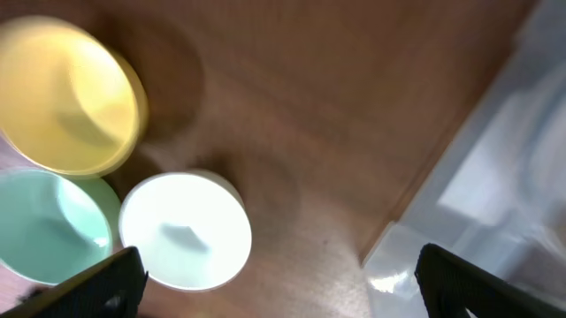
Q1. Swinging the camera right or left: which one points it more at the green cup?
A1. left

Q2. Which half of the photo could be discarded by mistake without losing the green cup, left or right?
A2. right

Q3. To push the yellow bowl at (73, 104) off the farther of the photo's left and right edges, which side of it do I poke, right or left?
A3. left

